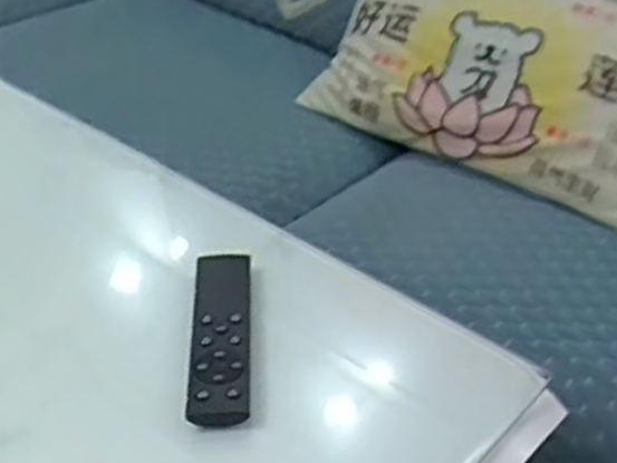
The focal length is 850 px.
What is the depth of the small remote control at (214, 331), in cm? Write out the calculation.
Opposite edges: (220, 255), (217, 429)
Actual size parallel to the image plane ≈ 11.4 cm
Apparent size = √((220 - 217)² + (429 - 255)²) = 174 px
Depth = focal length × actual size / apparent size = 850 × 11.4 / 174 = 55.7 cm
